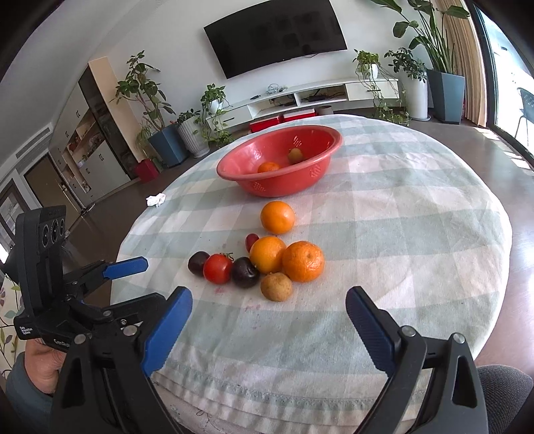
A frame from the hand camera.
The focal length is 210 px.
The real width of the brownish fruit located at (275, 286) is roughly 1.1 inches.
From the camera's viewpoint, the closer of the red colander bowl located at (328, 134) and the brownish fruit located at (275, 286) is the brownish fruit.
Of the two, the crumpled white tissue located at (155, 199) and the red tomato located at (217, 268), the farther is the crumpled white tissue.
